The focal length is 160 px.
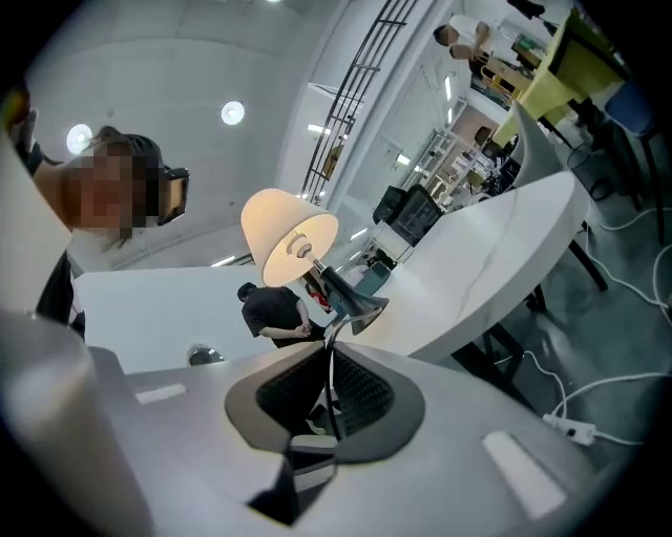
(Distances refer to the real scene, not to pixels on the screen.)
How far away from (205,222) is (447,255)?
6324 mm

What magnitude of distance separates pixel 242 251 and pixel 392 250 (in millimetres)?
7028

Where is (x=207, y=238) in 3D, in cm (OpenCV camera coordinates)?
(-452.5, -100.0, 483.6)

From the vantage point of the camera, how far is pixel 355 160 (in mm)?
2767

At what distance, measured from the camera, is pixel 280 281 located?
1.217 ft

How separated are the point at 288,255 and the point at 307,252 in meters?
0.057

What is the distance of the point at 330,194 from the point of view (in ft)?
11.088

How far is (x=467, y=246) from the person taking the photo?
0.133 m

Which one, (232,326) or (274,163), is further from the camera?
(274,163)

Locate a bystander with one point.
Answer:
[271, 310]

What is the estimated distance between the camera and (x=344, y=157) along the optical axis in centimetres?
277.3

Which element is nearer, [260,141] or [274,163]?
[260,141]

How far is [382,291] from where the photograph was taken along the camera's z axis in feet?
1.572

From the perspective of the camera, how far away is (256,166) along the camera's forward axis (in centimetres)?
403.8

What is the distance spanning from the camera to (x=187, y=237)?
14.165ft

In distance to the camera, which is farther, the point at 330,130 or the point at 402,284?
the point at 330,130

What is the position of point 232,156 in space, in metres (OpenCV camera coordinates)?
(-2.757, -3.021, 3.438)

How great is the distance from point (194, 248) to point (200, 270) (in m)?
4.157
